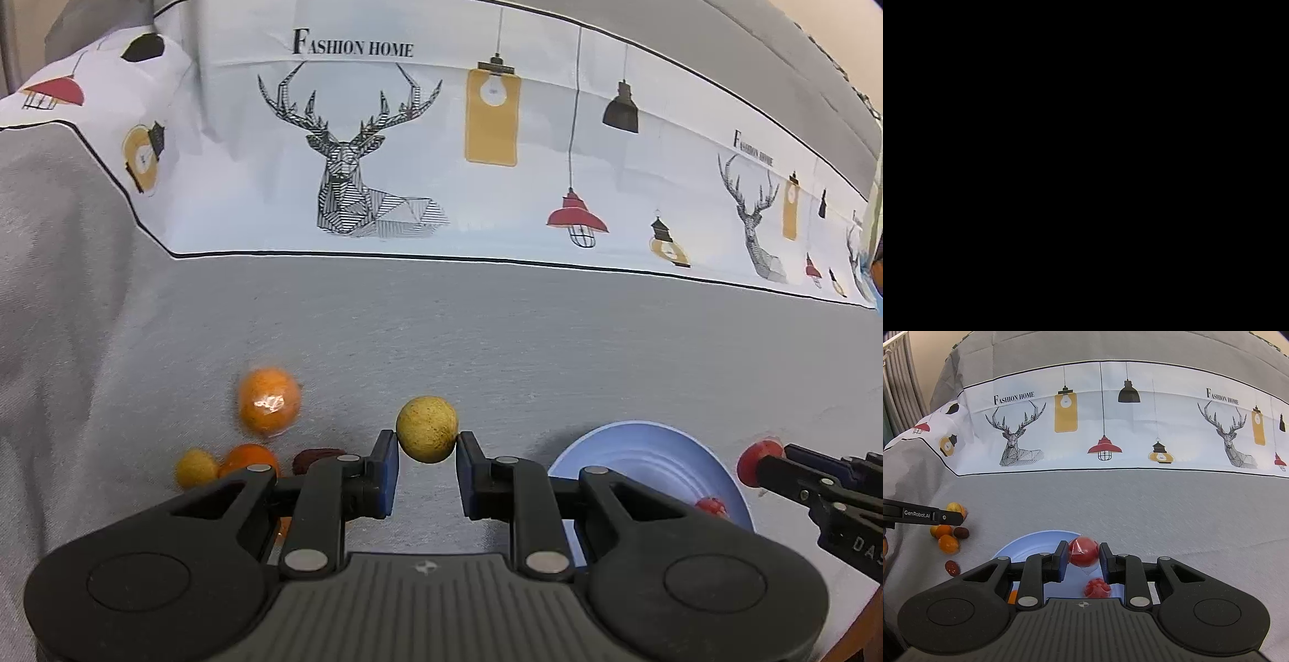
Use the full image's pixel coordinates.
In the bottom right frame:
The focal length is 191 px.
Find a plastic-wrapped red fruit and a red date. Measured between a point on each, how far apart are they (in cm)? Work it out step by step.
Plastic-wrapped red fruit: at (1083, 551), depth ≈ 13.8 cm
Red date: at (951, 567), depth ≈ 24.2 cm
Gap across the image ≈ 22.7 cm
Depth gap = 24.2 - 13.8 = 10.4 cm
Straight-line distance = √(gap across the image² + depth gap²) = √(22.7² + 10.4²) = 25.0 cm
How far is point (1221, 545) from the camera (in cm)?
24.8
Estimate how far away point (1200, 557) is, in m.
0.243
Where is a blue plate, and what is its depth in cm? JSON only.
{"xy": [1035, 545], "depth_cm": 27.2}
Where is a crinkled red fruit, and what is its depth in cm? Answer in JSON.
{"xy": [1097, 588], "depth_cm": 20.9}
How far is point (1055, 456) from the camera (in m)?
0.459
